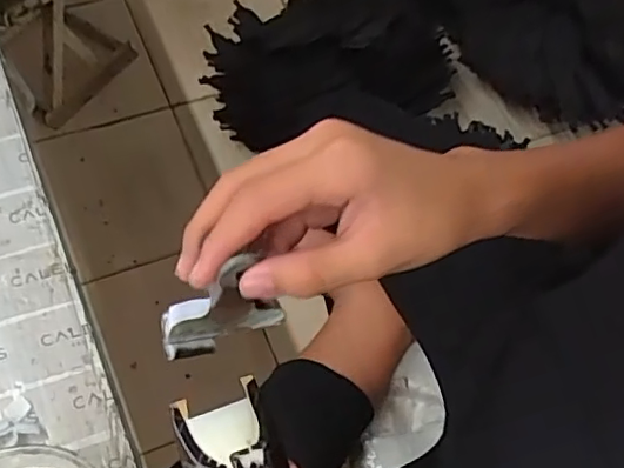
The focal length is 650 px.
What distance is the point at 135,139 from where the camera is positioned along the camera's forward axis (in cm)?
165.5

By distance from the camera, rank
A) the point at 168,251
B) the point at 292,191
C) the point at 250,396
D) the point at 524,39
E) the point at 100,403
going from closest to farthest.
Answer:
the point at 292,191
the point at 250,396
the point at 100,403
the point at 168,251
the point at 524,39

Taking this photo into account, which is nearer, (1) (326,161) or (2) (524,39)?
(1) (326,161)

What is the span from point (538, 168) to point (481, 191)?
0.193 feet

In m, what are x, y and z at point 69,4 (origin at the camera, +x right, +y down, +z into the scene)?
(-0.661, -0.612, 1.872)

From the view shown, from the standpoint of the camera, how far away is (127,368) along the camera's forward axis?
52.39 inches

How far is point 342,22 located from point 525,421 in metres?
1.474

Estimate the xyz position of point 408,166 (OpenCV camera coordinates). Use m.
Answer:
(0.043, -0.029, 0.300)

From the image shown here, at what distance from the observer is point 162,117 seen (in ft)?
5.583

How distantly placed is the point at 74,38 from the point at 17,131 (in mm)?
1119

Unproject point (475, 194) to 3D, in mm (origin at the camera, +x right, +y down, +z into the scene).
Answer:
(78, -17, 321)

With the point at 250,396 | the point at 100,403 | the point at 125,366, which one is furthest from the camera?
the point at 125,366

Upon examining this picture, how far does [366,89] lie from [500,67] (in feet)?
1.324

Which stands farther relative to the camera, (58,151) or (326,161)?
(58,151)

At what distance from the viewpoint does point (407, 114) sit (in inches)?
62.87

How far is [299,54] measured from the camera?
5.187 ft

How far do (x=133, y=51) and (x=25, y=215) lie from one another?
1355mm

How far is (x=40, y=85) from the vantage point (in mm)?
1631

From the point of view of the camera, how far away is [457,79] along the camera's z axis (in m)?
1.715

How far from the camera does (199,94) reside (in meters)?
1.781

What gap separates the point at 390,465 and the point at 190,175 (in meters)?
1.154

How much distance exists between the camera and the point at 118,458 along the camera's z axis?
1.483 ft

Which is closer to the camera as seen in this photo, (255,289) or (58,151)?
(255,289)
